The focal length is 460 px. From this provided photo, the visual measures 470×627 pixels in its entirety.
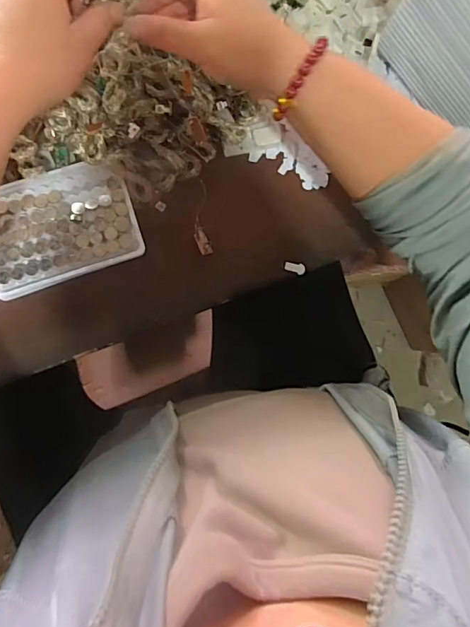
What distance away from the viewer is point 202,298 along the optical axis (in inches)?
16.27

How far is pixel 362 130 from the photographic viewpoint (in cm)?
29.1

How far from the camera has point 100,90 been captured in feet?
1.128

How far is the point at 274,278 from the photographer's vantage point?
1.378 ft

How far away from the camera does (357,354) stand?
587 mm

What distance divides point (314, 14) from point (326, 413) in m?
0.366

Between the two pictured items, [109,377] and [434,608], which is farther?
[109,377]

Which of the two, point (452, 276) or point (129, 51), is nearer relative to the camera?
point (452, 276)

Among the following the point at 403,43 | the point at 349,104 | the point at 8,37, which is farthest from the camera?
the point at 403,43

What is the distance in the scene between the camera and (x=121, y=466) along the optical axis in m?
0.312

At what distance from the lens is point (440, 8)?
0.343m

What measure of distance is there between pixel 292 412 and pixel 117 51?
0.314m

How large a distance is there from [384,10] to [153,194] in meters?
0.293

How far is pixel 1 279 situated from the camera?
1.204ft

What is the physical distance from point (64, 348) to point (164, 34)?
0.268m

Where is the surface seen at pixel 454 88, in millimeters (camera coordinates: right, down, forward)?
(191, -197, 380)

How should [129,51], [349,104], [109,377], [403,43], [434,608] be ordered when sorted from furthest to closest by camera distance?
[109,377] > [403,43] > [129,51] > [349,104] > [434,608]

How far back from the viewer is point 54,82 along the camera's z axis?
0.817ft

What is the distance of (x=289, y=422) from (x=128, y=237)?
0.628ft

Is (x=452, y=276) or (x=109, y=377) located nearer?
(x=452, y=276)

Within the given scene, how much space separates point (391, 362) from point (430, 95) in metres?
0.309

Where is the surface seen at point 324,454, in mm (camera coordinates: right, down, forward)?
(49, 75, 285)

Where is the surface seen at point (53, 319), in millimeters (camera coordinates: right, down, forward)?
(-160, 2, 399)
